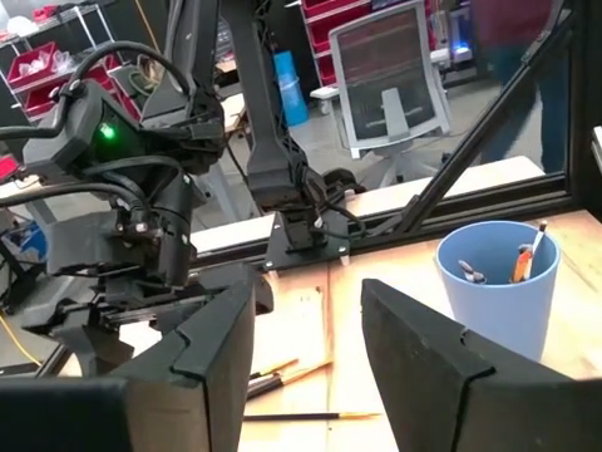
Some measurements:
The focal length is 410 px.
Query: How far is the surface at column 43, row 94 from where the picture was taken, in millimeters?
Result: I'd estimate 4311 mm.
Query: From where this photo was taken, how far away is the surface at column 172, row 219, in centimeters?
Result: 30.9 cm from the camera.
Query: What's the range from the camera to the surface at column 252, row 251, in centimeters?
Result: About 65.2 cm.
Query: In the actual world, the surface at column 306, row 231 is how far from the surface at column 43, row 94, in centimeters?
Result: The distance is about 493.9 cm.
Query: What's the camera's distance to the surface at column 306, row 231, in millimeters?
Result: Depth: 577 mm.
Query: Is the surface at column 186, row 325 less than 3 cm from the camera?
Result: No.
